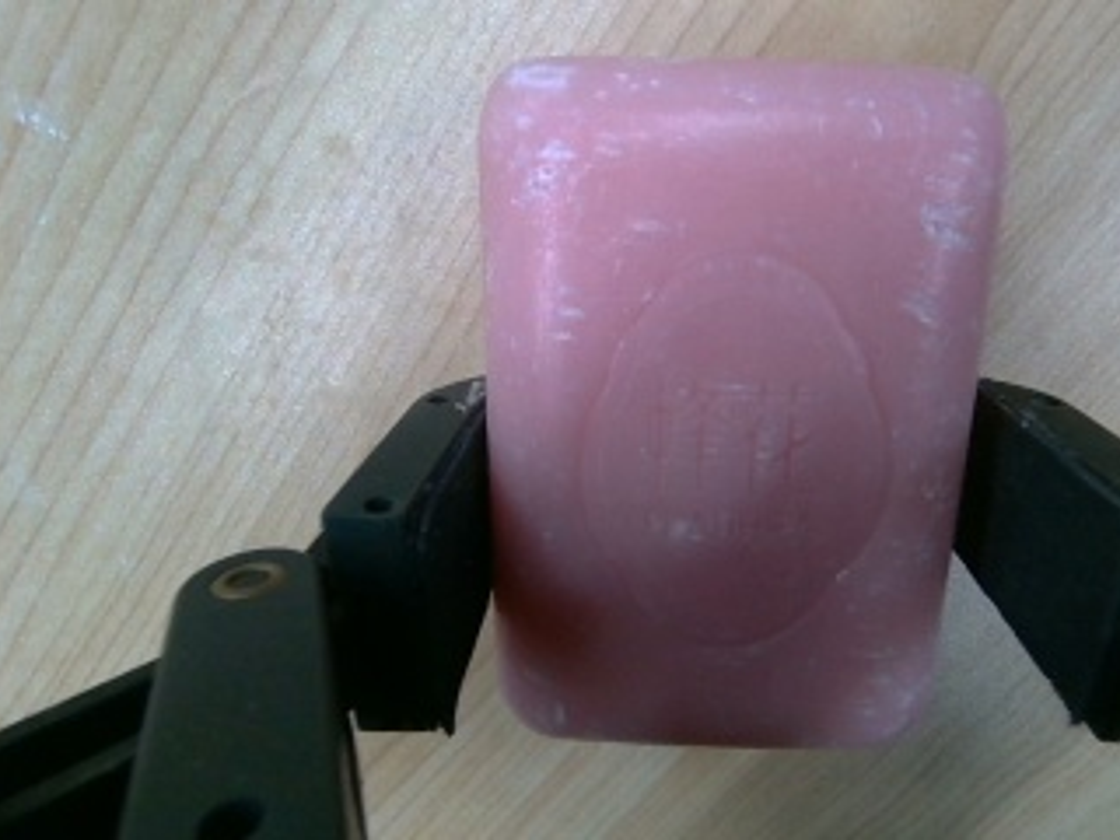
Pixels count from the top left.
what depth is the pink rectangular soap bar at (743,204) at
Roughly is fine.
Roughly 6 centimeters.

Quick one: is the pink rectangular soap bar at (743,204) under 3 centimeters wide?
No.

